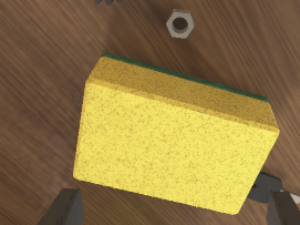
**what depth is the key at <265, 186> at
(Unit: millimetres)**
Roughly 241 millimetres

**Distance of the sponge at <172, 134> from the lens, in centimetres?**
Roughly 18.7 centimetres

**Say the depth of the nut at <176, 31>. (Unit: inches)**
Roughly 7.7 inches

